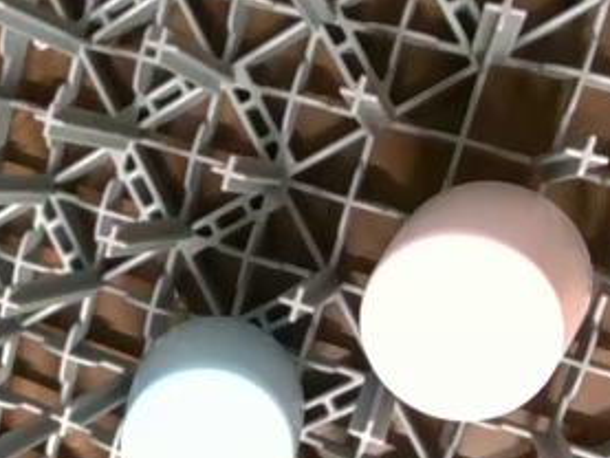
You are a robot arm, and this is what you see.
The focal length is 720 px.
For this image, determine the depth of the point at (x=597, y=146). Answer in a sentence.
Its depth is about 0.313 m.

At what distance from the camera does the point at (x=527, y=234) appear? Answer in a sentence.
It's roughly 0.219 m from the lens.

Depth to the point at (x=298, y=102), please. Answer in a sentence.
The depth is 0.322 m.

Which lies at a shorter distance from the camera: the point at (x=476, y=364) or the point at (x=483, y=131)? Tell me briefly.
The point at (x=476, y=364).

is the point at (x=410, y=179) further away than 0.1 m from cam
Yes

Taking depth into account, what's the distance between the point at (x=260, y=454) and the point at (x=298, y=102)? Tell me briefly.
Looks like 0.160 m.

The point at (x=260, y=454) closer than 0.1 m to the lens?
No

